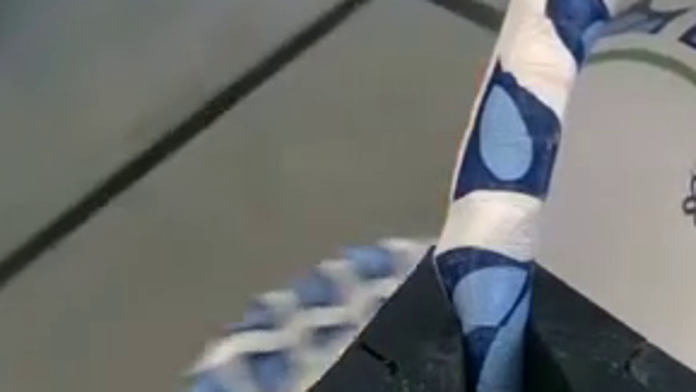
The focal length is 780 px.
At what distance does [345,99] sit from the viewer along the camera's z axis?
165.0 centimetres

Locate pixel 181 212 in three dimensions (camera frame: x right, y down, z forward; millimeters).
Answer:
(-316, 30, 1530)

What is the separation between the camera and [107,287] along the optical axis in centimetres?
144.3

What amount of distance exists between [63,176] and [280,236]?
0.555 m

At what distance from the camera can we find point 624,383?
66mm

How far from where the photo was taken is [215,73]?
5.992 feet

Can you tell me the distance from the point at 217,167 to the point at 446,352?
1.547 m

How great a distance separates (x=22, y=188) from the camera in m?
1.700

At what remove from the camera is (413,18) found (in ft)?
5.932

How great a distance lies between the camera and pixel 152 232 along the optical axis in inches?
59.50

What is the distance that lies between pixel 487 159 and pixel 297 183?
1.432m

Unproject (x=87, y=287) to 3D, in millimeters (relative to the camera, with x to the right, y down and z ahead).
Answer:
(-465, 162, 1453)

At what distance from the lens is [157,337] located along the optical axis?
1347mm

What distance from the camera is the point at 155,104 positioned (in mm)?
1798

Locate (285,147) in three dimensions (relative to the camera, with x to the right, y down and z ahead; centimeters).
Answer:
(-12.4, -9.9, 159.1)
